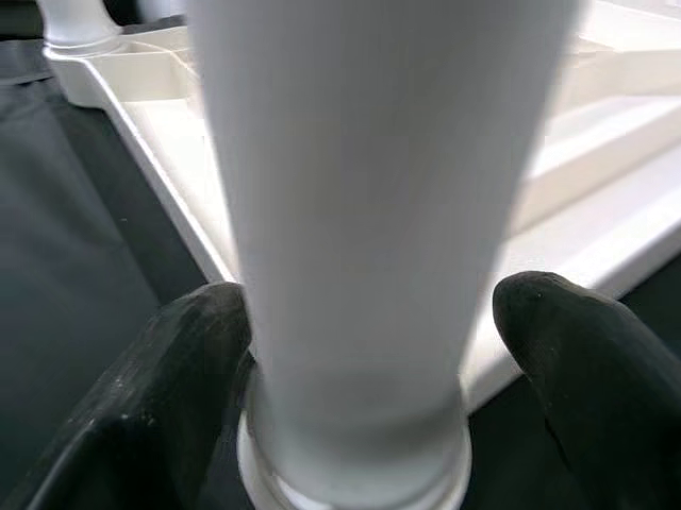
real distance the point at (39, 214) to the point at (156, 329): 0.191 metres
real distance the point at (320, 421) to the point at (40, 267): 0.161 metres
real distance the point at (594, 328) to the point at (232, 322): 0.062 metres
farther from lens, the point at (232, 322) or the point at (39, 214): the point at (39, 214)
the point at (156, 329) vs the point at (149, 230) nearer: the point at (156, 329)
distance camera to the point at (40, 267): 0.179 metres
